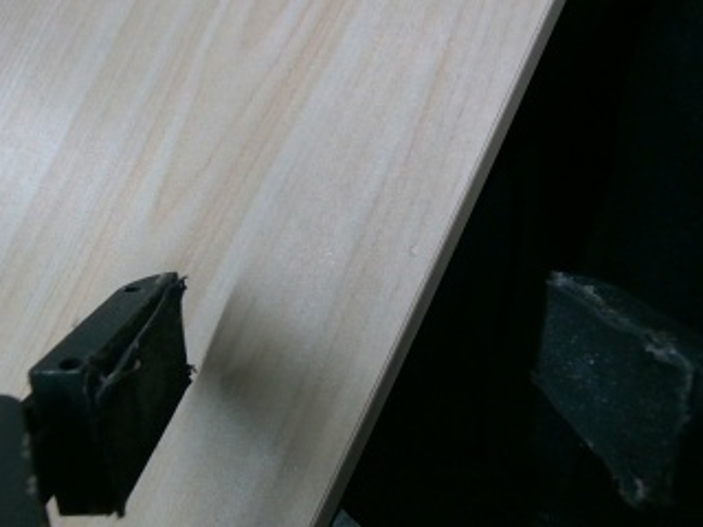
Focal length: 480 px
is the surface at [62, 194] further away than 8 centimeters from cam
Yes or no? Yes.
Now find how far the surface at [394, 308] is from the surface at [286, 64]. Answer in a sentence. I get 6.5 centimeters.
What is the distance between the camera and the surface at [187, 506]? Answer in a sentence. It's about 9.9 centimeters away.
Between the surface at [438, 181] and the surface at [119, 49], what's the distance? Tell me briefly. Close to 9.9 centimeters.
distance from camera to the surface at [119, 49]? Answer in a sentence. Its depth is about 13.1 centimeters.
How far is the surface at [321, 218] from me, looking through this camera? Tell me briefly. Looks like 10.5 centimeters.
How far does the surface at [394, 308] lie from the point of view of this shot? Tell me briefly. Approximately 9.8 centimeters.
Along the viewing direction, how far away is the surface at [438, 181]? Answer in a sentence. That's 10.1 centimeters.
